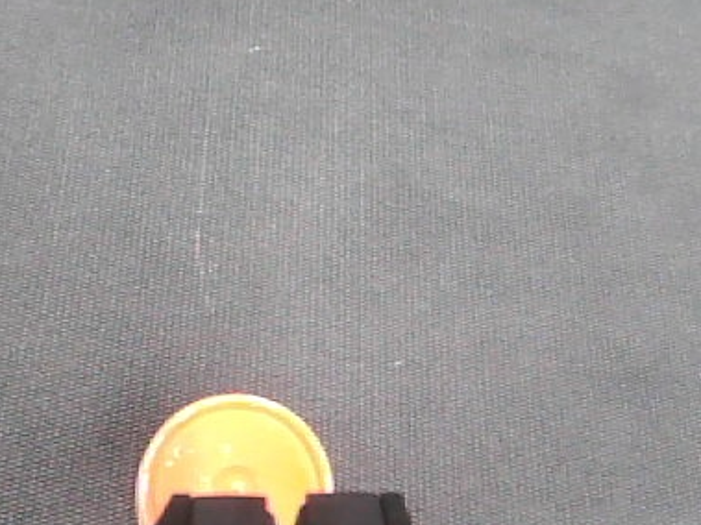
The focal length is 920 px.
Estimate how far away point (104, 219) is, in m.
0.315
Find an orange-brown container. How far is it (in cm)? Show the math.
Pixel: (237, 455)
Edge pixels: (142, 461), (333, 483)
Apparent span = sqrt((333 - 142)^2 + (483 - 461)^2) = 192 px
Physical span ≈ 4.6 cm
Distance = focal length * physical span / apparent span = 920 * 4.6 / 192 = 22.0 cm
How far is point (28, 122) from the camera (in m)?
0.326
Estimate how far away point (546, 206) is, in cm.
33.7
